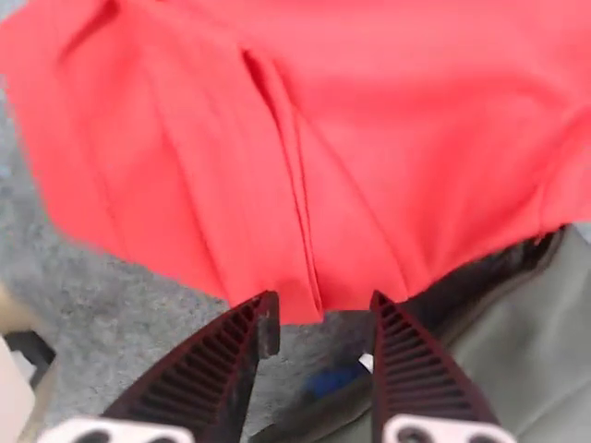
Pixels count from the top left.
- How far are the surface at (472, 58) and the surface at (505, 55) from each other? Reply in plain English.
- 13 mm or so.
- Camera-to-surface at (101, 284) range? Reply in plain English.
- About 175 mm from the camera.
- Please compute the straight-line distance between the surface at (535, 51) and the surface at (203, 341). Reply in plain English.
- Somewhere around 154 mm.
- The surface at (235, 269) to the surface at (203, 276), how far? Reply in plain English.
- That's roughly 14 mm.
